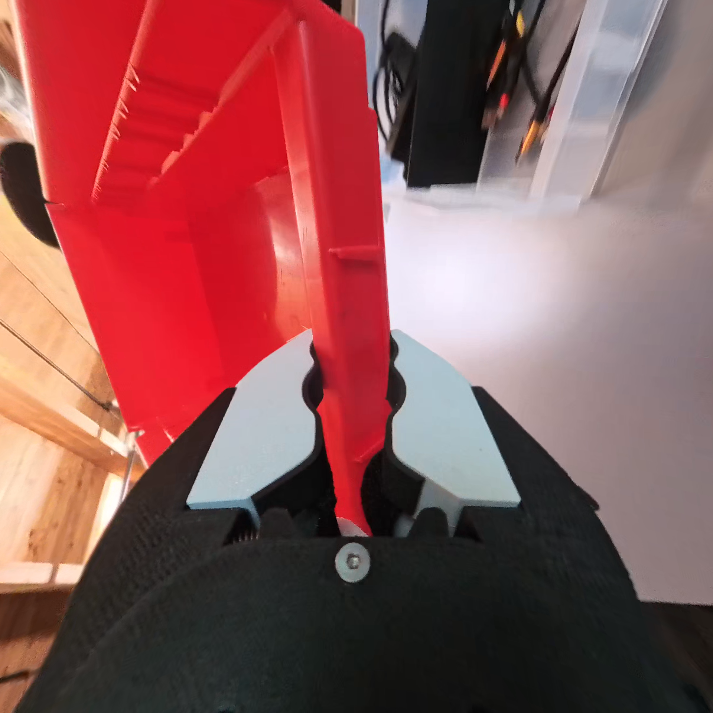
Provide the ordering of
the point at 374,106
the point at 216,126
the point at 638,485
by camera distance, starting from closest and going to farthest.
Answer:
1. the point at 216,126
2. the point at 638,485
3. the point at 374,106

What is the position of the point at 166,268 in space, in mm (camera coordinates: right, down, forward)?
(-184, -85, 289)

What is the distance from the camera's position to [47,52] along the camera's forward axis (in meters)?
0.103

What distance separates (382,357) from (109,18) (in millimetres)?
135

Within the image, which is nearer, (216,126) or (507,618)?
(507,618)

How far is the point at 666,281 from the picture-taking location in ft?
0.520

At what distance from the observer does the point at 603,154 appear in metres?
0.184

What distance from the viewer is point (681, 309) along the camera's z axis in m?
0.153

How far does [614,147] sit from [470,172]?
131mm

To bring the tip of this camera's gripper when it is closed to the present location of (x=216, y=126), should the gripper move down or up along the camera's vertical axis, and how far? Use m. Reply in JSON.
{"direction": "up", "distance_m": 0.094}

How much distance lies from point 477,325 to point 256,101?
0.909ft

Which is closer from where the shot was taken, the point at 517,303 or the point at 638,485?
the point at 638,485

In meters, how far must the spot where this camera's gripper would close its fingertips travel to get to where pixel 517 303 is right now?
0.190

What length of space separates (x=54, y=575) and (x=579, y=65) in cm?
408.3

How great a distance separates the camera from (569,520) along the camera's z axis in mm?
59

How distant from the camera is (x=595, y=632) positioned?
4.2 centimetres

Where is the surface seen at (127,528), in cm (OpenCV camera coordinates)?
(-4.4, 3.3, 5.8)

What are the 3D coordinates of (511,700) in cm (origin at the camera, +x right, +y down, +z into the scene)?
(1.9, 4.2, 3.7)

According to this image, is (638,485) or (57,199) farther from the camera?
(57,199)

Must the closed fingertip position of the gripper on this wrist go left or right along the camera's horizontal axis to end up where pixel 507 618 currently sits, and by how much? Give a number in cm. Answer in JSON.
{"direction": "right", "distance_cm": 2.3}

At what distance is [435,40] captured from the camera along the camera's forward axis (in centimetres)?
23.2

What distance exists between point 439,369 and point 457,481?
0.137 feet

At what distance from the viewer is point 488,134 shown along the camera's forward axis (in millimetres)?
279

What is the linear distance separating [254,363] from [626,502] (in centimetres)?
29.0

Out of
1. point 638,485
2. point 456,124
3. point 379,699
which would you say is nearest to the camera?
point 379,699

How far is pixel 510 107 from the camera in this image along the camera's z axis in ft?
0.831

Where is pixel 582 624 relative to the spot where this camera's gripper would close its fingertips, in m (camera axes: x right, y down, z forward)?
(0.033, 0.048, -0.101)
